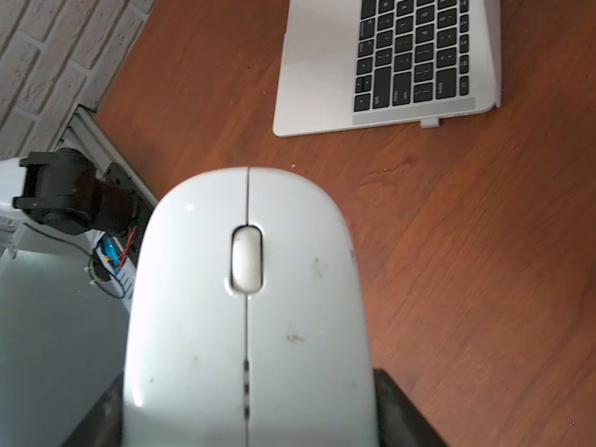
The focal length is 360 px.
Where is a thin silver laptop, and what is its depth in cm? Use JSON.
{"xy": [390, 55], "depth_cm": 36.2}
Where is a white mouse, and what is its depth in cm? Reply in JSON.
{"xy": [250, 422], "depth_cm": 7.3}
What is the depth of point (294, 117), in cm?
40.9
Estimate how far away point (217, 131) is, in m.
0.486
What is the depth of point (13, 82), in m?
0.641
